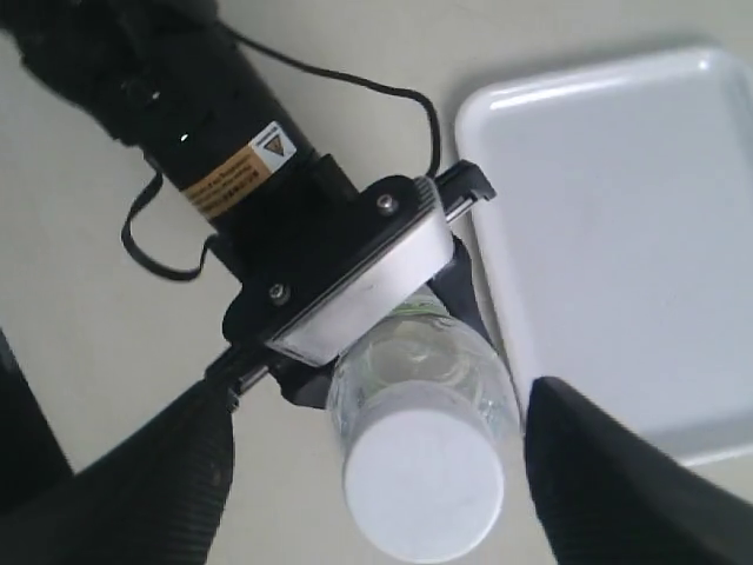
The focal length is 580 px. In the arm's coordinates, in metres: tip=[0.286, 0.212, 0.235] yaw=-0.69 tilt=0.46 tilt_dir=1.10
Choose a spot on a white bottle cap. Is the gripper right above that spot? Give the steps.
White bottle cap: at (421, 477)
Spot straight below the gripper: (388, 406)
Gap right in the picture ≈ 0.008 m
Gap up in the picture ≈ -0.016 m
Picture right, in the arm's axes = (cos(yaw), sin(yaw)) = (cos(-0.69), sin(-0.69)) = (0.771, -0.637)
Picture up, in the arm's axes = (-sin(yaw), cos(yaw)) = (0.637, 0.771)
Move = gap right * picture right + gap up * picture up = 0.008 * (0.771, -0.637) + (-0.016) * (0.637, 0.771) = (-0.004, -0.017) m
New position = tip + move = (0.286, 0.212) + (-0.004, -0.017) = (0.282, 0.195) m
Length of the move = sqrt((-0.004)^2 + (-0.017)^2) = 0.017 m
Lined up (within 0.02 m)? 0.017 < 0.02, so yes
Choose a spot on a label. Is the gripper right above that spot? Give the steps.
Label: at (271, 150)
Spot straight below the gripper: (388, 406)
Gap right in the picture ≈ -0.052 m
Gap up in the picture ≈ 0.087 m
Picture right, in the arm's axes = (cos(yaw), sin(yaw)) = (cos(-0.69), sin(-0.69)) = (0.771, -0.637)
Picture up, in the arm's axes = (-sin(yaw), cos(yaw)) = (0.637, 0.771)
Move = gap right * picture right + gap up * picture up = -0.052 * (0.771, -0.637) + 0.087 * (0.637, 0.771) = (0.015, 0.100) m
New position = tip + move = (0.286, 0.212) + (0.015, 0.100) = (0.301, 0.312) m
Length of the move = sqrt(0.015^2 + 0.100^2) = 0.101 m
Lined up (within 0.02 m)? 0.101 >= 0.02, so no
